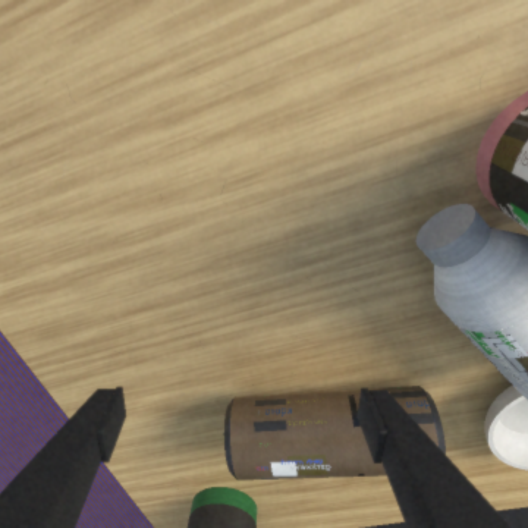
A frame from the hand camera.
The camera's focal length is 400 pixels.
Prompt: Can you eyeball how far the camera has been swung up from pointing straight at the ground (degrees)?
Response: 28 deg

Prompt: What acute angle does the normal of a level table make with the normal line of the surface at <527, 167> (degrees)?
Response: 90 deg

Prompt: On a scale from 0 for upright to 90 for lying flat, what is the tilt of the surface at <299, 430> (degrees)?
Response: 35 deg

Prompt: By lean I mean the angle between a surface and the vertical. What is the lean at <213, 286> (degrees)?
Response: 90 deg

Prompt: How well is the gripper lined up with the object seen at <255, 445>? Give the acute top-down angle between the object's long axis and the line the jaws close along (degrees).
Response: 10 deg

